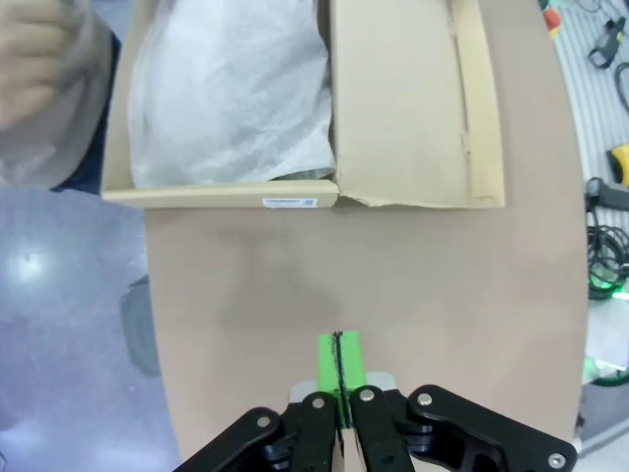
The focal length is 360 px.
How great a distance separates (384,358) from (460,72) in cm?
38.2

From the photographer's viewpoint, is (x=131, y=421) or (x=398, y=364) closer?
(x=398, y=364)

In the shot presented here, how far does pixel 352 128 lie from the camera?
0.30 metres

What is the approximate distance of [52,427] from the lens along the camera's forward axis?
129.9 centimetres

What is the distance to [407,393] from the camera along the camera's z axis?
419 millimetres

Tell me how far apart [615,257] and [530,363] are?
32.1 cm

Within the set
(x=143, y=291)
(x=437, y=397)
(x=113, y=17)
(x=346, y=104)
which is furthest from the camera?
(x=113, y=17)

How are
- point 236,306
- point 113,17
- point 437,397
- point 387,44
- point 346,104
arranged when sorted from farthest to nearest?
1. point 113,17
2. point 236,306
3. point 387,44
4. point 346,104
5. point 437,397

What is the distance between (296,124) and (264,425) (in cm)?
29.4

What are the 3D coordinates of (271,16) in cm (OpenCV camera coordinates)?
(-4.5, -22.9, 33.2)

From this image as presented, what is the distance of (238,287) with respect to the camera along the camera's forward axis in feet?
1.35

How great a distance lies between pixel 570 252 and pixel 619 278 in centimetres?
21.8

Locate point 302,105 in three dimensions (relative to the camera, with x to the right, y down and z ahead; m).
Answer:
(-0.011, -0.128, 0.343)

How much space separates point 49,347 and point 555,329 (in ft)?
5.98

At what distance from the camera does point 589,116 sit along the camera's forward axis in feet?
1.88

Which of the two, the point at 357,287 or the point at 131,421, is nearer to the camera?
the point at 357,287

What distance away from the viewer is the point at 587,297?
0.43 m

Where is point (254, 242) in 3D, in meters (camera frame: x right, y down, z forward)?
(-0.068, 0.007, 0.413)

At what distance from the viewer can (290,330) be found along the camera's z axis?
41.3 centimetres

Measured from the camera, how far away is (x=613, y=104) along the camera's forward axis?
576 mm

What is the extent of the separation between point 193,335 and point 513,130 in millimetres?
491

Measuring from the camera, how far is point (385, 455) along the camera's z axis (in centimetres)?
7.4

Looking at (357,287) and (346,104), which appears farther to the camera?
(357,287)
